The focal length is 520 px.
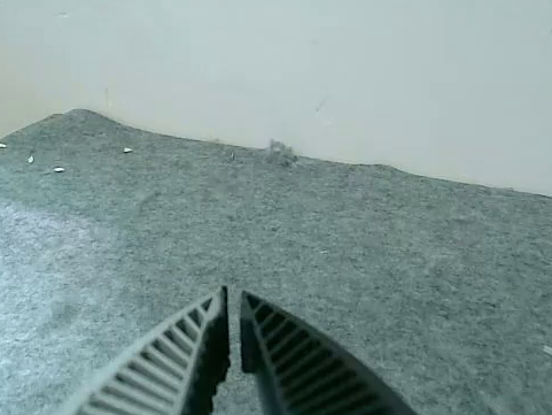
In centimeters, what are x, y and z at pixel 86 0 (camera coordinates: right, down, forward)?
(-19.2, -21.0, 53.0)

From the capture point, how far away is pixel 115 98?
1.949 feet

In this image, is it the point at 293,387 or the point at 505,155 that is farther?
the point at 505,155

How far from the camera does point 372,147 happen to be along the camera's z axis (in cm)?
53.3

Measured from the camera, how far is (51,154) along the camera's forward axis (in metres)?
0.528

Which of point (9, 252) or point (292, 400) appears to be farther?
point (9, 252)

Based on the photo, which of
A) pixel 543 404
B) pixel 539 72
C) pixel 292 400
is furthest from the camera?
pixel 539 72

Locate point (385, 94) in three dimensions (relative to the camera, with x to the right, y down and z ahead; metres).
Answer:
(0.103, -0.106, 0.495)

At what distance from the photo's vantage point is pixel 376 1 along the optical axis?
1.463 feet

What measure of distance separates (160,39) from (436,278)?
35.5 cm

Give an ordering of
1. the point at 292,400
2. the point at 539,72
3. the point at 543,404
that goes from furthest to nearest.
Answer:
the point at 539,72, the point at 543,404, the point at 292,400

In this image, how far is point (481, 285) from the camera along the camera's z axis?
1.314 feet

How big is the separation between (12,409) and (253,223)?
0.228 m

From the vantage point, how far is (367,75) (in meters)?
0.488

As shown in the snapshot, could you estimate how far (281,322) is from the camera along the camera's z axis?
0.115 meters

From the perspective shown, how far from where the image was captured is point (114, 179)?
0.504 m

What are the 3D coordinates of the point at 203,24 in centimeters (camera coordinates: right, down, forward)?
(-7.0, -17.8, 50.8)

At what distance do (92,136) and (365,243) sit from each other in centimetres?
31.5

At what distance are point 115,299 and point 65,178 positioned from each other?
171 millimetres

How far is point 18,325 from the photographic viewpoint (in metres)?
0.361

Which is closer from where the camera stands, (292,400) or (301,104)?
(292,400)

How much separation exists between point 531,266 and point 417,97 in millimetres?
179

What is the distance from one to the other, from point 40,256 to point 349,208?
0.265m
